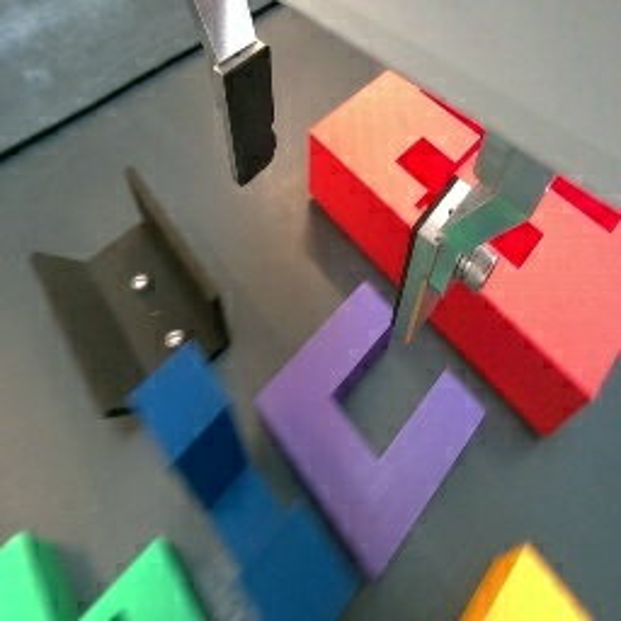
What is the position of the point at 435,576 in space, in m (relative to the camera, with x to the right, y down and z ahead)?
(0.076, 0.116, 0.217)

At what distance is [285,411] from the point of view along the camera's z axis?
0.742 feet

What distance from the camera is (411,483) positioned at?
209 mm

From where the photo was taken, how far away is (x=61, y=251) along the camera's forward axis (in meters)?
0.315

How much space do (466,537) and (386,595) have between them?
5.6 centimetres

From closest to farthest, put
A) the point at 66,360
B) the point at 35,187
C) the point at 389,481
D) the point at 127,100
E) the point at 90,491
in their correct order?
the point at 389,481 < the point at 90,491 < the point at 66,360 < the point at 35,187 < the point at 127,100

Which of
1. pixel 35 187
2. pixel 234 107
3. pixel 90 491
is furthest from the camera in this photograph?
pixel 35 187

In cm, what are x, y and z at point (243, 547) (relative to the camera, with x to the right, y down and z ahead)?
(-3.0, 9.0, 19.1)

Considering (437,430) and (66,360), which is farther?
(66,360)

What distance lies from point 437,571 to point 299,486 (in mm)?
88

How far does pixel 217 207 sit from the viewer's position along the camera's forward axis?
13.21 inches

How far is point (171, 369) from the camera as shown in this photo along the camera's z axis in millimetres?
160

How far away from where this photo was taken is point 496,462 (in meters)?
0.244

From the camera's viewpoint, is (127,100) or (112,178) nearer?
(112,178)

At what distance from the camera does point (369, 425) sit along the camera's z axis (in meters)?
0.254

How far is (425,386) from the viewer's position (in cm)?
26.6

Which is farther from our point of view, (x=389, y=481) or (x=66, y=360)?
(x=66, y=360)

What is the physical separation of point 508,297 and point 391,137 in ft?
0.418

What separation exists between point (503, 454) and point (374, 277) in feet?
0.429

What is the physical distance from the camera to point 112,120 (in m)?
0.386

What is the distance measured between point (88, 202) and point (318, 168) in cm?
20.9

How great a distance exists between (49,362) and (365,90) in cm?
29.3

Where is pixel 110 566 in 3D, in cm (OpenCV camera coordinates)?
(-11.3, 11.2, 21.9)
